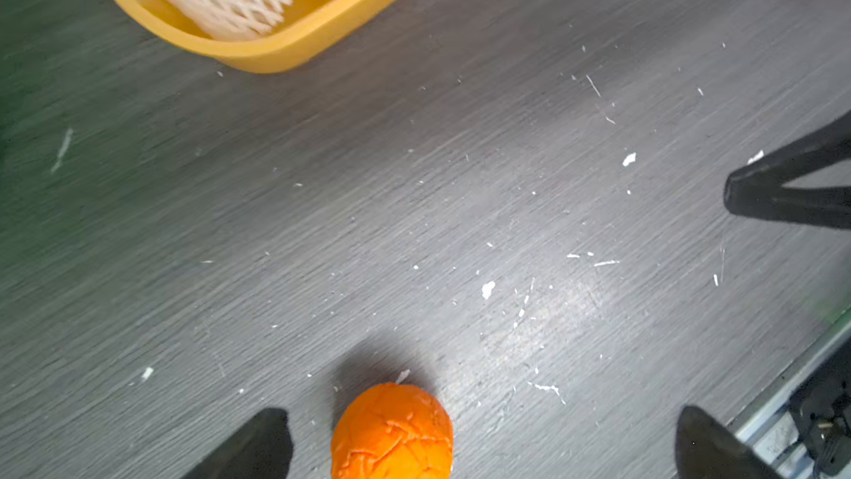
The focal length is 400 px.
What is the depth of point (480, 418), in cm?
25.9
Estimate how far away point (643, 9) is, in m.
0.297
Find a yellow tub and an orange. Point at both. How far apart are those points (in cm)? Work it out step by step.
Yellow tub: at (320, 19), depth ≈ 17.5 cm
Orange: at (392, 445), depth ≈ 18.8 cm
Gap across the image ≈ 18.4 cm
Depth gap = 18.8 - 17.5 = 1.3 cm
Total distance = sqrt(gap across the image^2 + depth gap^2) = sqrt(18.4^2 + 1.3^2) = 18.4 cm
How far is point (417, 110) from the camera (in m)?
0.251
